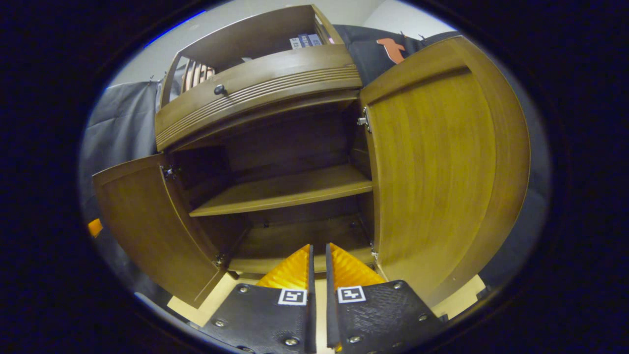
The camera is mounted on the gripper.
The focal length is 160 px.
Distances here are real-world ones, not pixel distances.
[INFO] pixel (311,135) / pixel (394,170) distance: 16.2 in
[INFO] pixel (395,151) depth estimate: 8.2 in
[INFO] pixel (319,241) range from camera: 22.9 in
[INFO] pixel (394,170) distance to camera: 9.0 in
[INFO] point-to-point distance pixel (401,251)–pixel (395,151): 8.0 in
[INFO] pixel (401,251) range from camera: 9.2 in
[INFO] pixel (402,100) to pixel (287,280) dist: 8.9 in
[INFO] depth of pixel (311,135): 22.6 in
